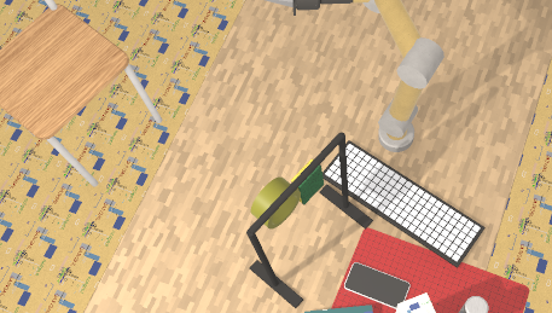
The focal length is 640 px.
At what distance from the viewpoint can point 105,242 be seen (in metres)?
2.641

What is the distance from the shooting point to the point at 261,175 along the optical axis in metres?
1.756

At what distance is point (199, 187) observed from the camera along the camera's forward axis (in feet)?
5.783

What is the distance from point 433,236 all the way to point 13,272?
5.867 feet

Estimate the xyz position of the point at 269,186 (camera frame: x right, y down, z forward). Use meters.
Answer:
(-0.012, 0.061, 1.300)

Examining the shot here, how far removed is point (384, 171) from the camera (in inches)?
66.79

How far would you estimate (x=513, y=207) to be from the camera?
2488 millimetres

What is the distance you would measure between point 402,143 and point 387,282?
1.245 ft

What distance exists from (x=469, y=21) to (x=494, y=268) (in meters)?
1.007

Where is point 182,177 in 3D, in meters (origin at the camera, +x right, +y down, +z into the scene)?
(-0.252, 0.057, 1.783)

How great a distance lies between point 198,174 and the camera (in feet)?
5.841

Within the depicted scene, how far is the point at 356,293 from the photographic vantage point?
5.164 feet

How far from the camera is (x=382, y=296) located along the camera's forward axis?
5.120ft

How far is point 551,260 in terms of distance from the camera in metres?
2.377

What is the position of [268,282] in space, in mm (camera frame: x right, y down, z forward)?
(-18, 317, 1612)

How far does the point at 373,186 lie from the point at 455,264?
11.55 inches
